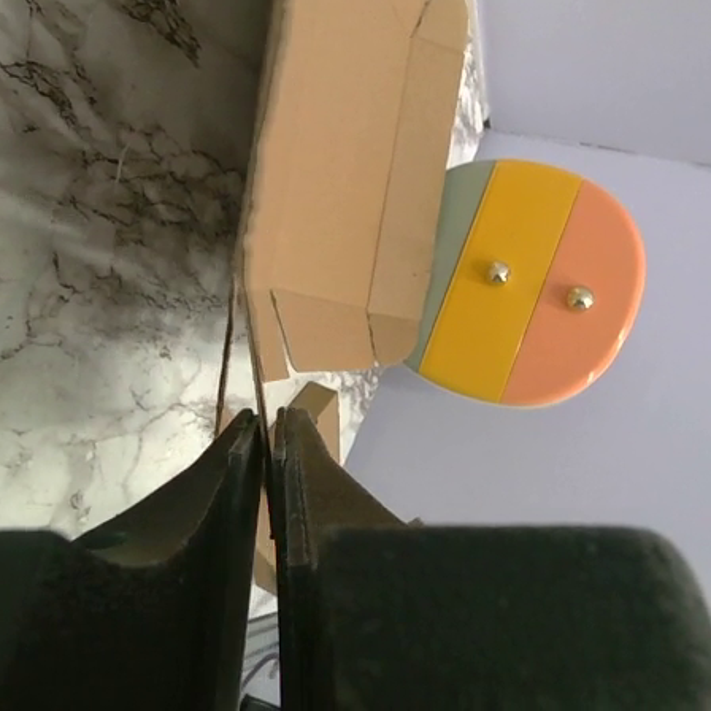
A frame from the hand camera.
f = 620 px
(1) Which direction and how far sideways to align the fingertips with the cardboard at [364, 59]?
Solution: right by 4.1 cm
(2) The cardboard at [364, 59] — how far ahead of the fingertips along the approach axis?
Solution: 21.1 cm
